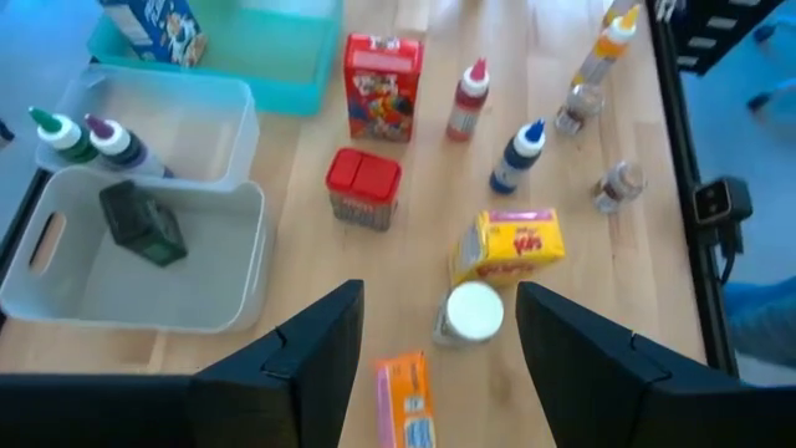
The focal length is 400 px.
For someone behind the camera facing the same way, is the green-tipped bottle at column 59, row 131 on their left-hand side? yes
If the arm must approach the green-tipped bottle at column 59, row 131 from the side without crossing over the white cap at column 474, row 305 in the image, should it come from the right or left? left
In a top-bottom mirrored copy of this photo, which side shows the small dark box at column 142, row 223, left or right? left
